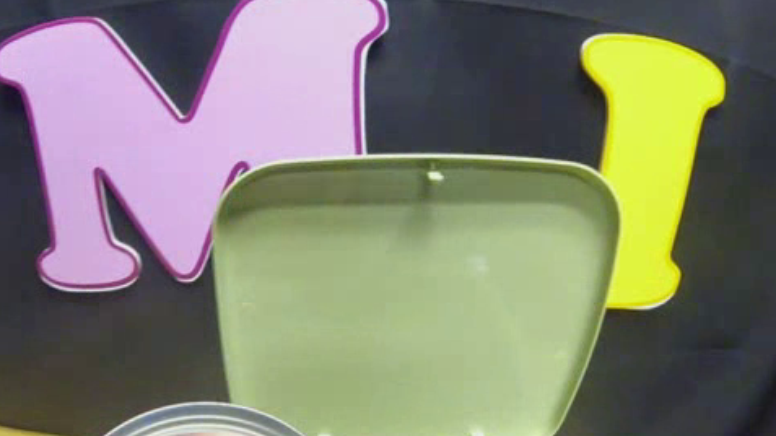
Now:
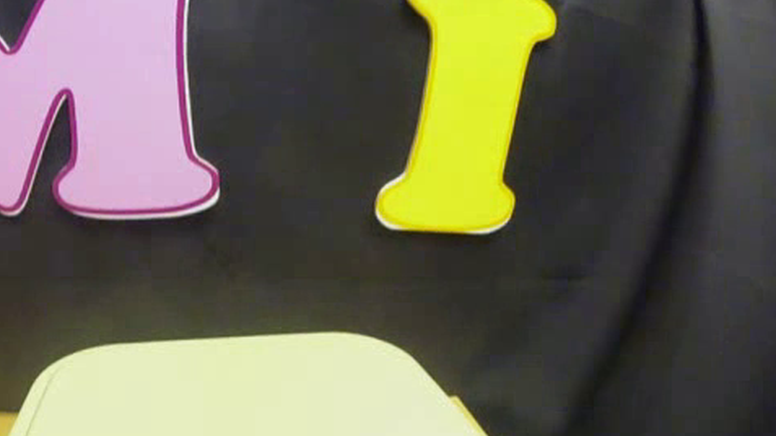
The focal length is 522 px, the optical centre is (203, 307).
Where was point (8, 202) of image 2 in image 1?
[185, 269]
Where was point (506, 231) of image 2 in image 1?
[668, 306]
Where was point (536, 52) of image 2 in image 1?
[707, 120]
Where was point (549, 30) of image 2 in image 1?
[719, 95]
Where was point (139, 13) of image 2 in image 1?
[315, 82]
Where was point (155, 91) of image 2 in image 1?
hidden
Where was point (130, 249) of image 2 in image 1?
hidden
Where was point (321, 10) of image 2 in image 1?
[496, 78]
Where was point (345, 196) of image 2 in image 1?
hidden
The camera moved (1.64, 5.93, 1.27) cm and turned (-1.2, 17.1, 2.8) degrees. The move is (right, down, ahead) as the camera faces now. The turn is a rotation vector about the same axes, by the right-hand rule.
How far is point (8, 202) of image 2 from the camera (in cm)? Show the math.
Same point in image 1: (185, 269)
Lens distortion: too large to triangulate
Depth by eye ~ 44.9 cm
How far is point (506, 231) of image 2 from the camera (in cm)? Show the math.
Same point in image 1: (668, 306)
Lens distortion: too large to triangulate
Depth by eye ~ 47.4 cm
